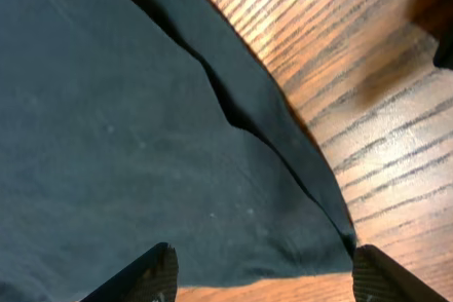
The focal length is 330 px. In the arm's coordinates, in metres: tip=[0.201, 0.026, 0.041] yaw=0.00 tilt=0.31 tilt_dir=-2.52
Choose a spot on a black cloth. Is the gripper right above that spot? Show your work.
Black cloth: at (124, 144)
Going straight down, the gripper lands at: (296, 157)
Gap right in the image ≈ -0.083 m
Gap up in the image ≈ -0.010 m (as if seen from straight overhead; perspective puts the point's pixel above the landing spot)
Image right, in the arm's axes = (cos(yaw), sin(yaw)) = (cos(0.00), sin(0.00)) = (1.000, 0.000)
Image up, in the arm's axes = (-sin(yaw), cos(yaw)) = (0.000, 1.000)
Move = gap right × image right + gap up × image up = -0.083 × (1.000, 0.000) + (-0.010) × (0.000, 1.000) = (-0.083, -0.010) m
Goal = tip + move = (0.201, 0.026) + (-0.083, -0.010) = (0.118, 0.016) m
Distance to move = √((-0.083)² + (-0.010)²) = 0.084 m
Lined up (within 0.02 m)? 0.084 ≥ 0.02, so no
